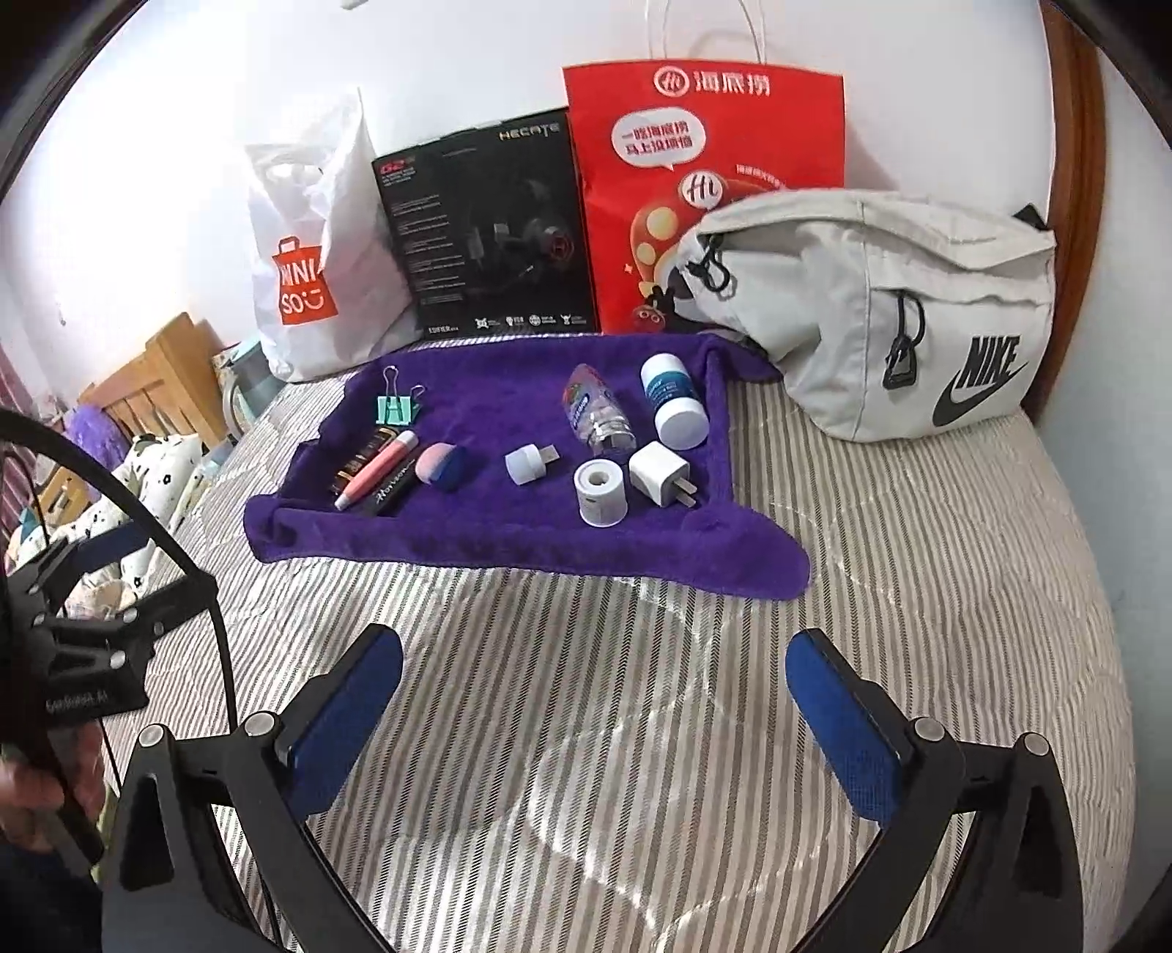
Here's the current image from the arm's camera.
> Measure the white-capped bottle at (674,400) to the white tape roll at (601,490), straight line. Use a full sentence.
The distance from the white-capped bottle to the white tape roll is 8.6 centimeters.
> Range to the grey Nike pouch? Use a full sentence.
In this image, the depth of the grey Nike pouch is roughly 21.6 centimeters.
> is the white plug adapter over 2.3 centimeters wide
yes
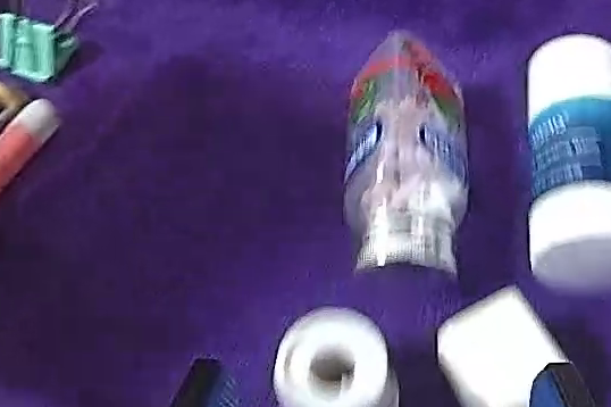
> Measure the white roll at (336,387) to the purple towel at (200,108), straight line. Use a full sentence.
The distance from the white roll to the purple towel is 13.9 centimeters.
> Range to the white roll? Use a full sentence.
In this image, the depth of the white roll is roughly 17.2 centimeters.
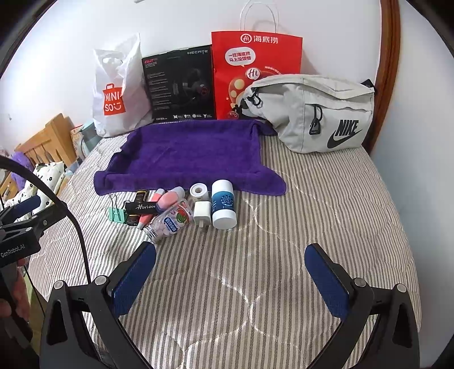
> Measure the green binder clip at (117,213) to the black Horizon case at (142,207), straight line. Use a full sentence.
The distance from the green binder clip to the black Horizon case is 6.3 centimeters.
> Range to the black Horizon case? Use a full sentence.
In this image, the depth of the black Horizon case is roughly 26.5 centimeters.
